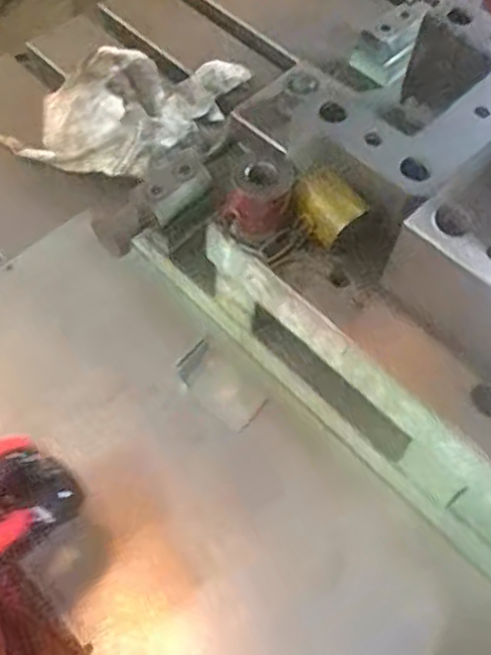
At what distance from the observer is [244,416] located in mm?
570

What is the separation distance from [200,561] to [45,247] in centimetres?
28.1

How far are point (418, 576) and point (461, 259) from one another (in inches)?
9.30

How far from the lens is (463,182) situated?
17.07 inches

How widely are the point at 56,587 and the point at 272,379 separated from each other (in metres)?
0.208

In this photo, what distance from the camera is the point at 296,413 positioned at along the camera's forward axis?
573 mm

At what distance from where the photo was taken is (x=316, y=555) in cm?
53.2

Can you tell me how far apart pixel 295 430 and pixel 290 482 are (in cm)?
3.8

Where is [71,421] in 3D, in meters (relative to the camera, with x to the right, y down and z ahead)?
(-0.131, 0.068, 0.559)

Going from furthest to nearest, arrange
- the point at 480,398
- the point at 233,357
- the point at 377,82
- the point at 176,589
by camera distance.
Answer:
the point at 377,82
the point at 233,357
the point at 176,589
the point at 480,398

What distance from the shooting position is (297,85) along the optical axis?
0.609 m

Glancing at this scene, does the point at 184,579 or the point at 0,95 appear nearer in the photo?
the point at 184,579

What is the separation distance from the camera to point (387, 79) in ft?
2.255

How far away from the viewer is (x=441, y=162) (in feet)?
1.522

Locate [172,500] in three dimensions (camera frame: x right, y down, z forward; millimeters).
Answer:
(-53, 121, 543)

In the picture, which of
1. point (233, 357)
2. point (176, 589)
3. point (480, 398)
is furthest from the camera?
point (233, 357)

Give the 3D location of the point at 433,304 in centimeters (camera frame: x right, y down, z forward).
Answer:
(11.6, -1.6, 45.6)

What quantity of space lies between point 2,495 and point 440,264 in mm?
285

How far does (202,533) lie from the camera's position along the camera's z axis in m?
0.537

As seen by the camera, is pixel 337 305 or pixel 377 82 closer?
pixel 337 305

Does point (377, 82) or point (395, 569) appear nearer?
point (395, 569)

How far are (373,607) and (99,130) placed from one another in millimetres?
439

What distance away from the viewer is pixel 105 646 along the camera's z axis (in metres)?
0.491
